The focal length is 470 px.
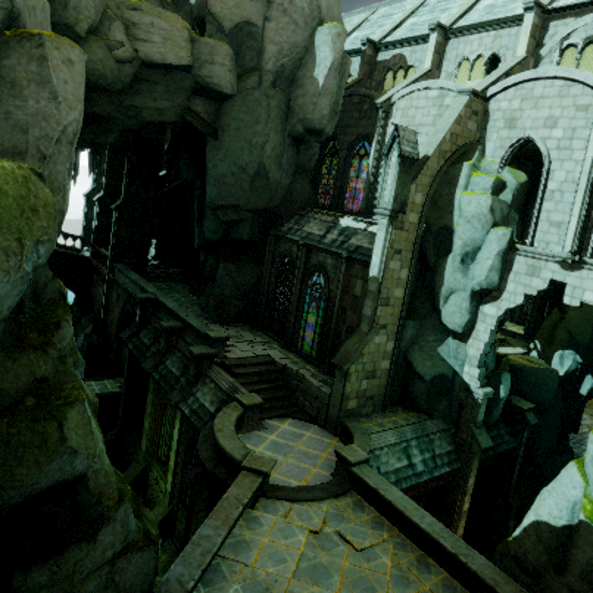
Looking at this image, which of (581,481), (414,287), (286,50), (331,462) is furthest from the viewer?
(286,50)

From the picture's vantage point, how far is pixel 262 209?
85.3 feet

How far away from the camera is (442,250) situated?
20.4 m

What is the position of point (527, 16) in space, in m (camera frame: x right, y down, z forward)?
(11.22, -13.57, 20.93)

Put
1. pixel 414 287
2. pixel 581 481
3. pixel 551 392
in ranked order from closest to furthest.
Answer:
pixel 581 481
pixel 414 287
pixel 551 392

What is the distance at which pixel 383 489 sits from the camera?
1561 cm

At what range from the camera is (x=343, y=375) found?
1975cm

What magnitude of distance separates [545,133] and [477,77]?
62.2 feet

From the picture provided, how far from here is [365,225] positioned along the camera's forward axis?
22532mm

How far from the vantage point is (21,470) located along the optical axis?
839 centimetres

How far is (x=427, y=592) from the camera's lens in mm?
12666

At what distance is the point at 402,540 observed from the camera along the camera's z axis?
14.5m

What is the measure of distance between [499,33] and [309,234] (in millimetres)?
14637

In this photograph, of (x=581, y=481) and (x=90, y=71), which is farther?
(x=90, y=71)

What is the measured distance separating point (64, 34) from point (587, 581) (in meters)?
22.8

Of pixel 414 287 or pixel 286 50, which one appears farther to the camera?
pixel 286 50

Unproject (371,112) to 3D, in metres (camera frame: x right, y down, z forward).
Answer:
(4.40, -10.64, 26.16)

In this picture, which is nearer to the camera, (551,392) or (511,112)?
(511,112)

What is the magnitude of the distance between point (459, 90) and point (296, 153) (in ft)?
32.3

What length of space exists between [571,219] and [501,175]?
4023 millimetres

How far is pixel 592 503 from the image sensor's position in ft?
37.8

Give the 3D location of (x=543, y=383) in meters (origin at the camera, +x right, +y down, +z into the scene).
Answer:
(14.93, 5.17, 27.28)

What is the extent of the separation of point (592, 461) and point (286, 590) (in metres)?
8.32
